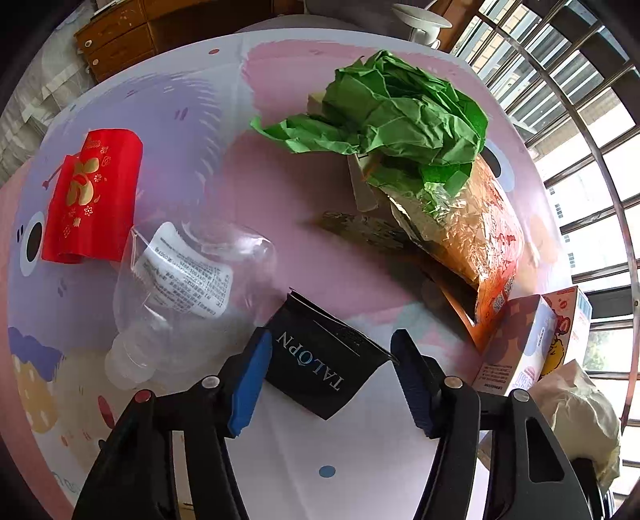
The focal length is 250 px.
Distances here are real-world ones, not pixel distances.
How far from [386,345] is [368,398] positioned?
0.036 m

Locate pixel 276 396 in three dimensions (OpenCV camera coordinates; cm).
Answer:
(-3.3, 7.6, 13.4)

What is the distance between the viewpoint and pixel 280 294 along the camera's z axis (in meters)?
0.146

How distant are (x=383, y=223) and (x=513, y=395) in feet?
0.424

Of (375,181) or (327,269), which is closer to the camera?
(375,181)

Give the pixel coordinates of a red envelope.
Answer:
(92, 196)

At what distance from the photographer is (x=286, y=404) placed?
0.134 m

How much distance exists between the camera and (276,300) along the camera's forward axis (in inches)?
5.71

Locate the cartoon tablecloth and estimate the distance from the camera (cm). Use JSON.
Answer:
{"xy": [280, 460], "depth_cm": 12.6}

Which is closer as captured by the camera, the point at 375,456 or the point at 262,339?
the point at 262,339

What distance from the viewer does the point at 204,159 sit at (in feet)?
0.506

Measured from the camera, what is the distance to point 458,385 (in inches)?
2.75

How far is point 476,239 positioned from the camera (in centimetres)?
13.1

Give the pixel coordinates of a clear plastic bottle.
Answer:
(188, 296)

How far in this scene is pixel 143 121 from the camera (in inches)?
5.98

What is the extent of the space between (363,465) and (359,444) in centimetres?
2.0

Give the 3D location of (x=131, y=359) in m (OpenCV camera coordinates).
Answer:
(-0.138, 0.061, 0.122)

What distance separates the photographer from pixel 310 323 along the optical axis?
127 mm

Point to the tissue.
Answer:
(576, 416)

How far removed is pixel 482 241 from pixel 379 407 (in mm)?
125

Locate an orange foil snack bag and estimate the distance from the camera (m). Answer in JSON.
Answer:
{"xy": [472, 228], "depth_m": 0.129}

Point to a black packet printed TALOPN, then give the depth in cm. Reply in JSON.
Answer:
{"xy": [324, 360], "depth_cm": 12.4}

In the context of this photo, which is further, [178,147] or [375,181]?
[178,147]
